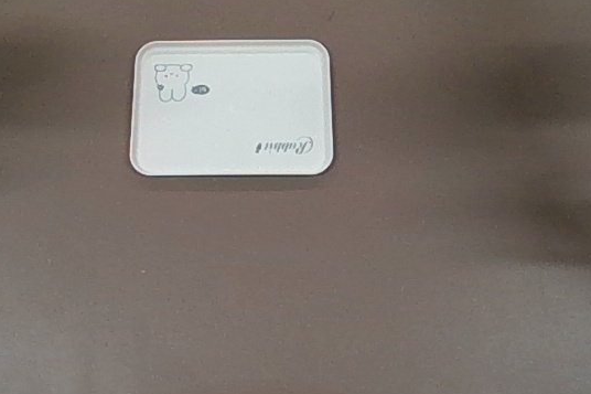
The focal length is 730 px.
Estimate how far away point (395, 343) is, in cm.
100.0
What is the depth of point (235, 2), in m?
1.194
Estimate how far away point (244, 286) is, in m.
1.033
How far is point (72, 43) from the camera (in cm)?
117.1
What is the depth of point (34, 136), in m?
1.117
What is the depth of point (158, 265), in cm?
104.6
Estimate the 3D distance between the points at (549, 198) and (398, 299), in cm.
27.2
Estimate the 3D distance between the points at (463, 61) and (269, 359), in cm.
54.4
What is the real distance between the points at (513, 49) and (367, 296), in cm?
45.5
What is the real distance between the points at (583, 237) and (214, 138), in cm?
55.6
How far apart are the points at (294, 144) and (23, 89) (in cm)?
43.5
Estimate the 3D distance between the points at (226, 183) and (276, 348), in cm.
24.4
